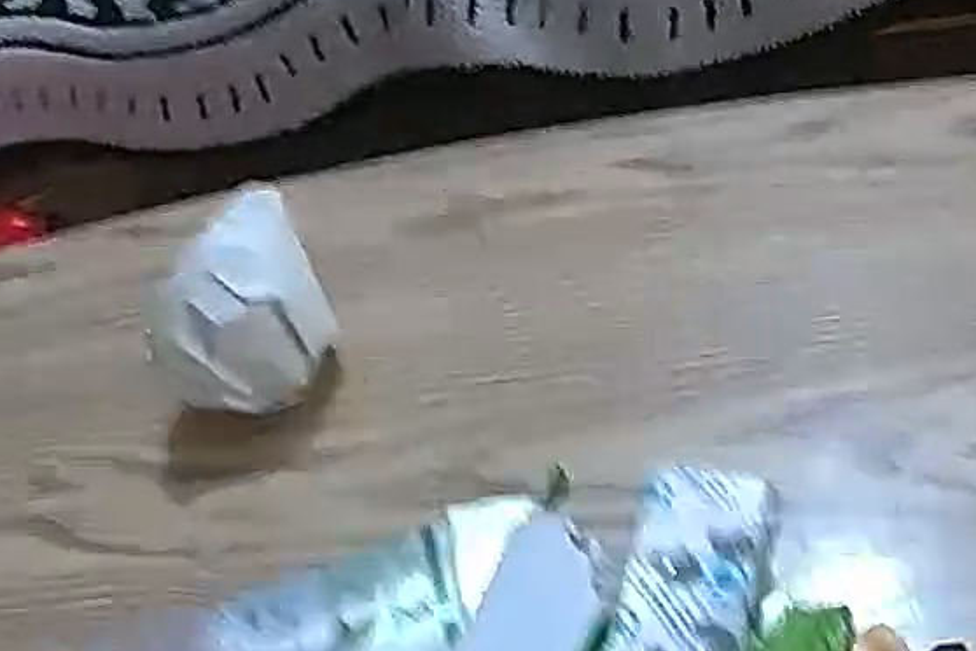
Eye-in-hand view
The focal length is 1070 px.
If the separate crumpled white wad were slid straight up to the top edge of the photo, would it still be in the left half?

yes

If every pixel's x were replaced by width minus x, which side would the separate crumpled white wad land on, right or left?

right

